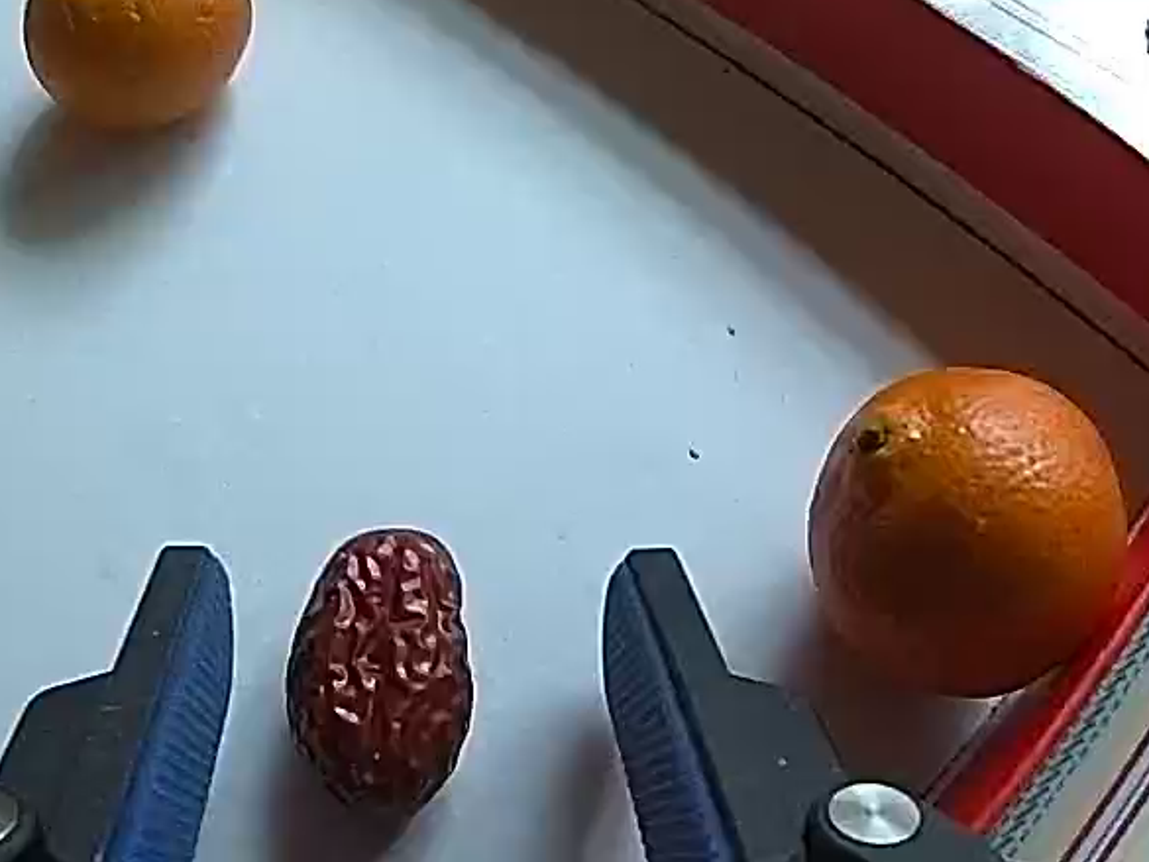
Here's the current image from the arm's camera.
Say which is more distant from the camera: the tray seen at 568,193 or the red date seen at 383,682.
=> the tray
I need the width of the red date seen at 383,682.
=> 1.8 cm
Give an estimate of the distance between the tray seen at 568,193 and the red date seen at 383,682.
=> 7.8 cm
